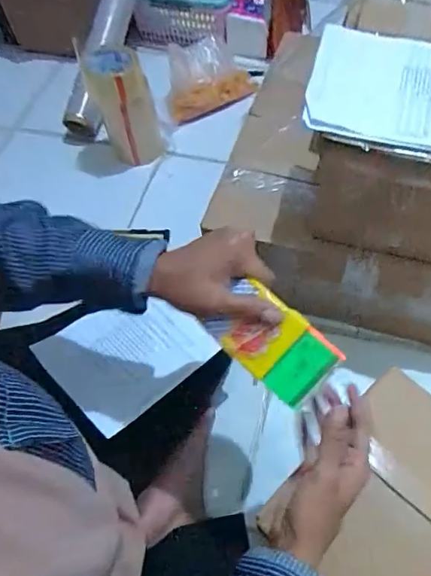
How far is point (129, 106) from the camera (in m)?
0.813
